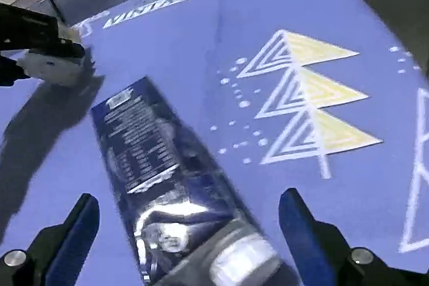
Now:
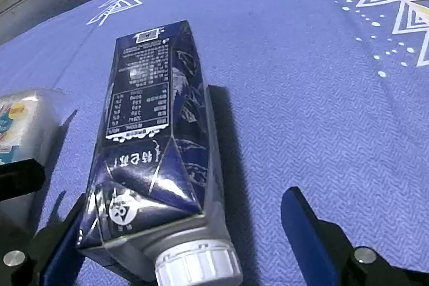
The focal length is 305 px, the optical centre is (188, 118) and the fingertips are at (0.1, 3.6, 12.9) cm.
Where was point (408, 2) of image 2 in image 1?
[297, 67]
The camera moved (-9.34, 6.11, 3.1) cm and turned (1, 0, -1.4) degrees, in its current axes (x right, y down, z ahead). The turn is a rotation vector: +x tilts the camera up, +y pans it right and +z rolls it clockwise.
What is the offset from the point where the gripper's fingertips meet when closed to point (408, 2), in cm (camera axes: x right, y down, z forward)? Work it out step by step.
In image 1: (297, 67)
Lens distortion: too large to triangulate
Depth ≈ 18.3 cm
Right of the camera ≈ 17.5 cm
Down from the camera ≈ -9.3 cm
Offset = (right, down, depth) − fingertips = (17.5, -9.3, 18.3) − (0.1, 3.6, 12.9) = (17.4, -12.9, 5.4) cm
Between the fingers? no
